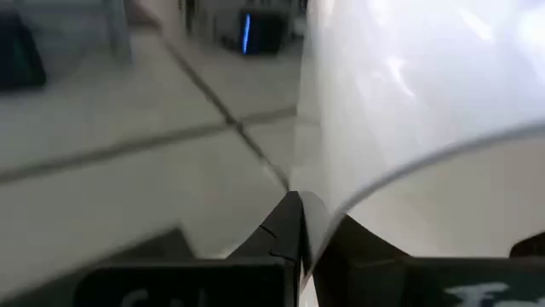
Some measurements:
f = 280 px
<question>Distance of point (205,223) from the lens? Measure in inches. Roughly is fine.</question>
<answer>57</answer>
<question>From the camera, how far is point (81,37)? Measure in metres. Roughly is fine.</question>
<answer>2.27</answer>
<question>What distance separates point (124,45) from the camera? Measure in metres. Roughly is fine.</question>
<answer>2.61</answer>
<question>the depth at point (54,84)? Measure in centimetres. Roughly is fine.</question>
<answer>203</answer>
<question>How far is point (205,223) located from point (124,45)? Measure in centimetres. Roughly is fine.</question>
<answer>211</answer>
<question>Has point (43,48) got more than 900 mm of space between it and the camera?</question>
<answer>yep</answer>
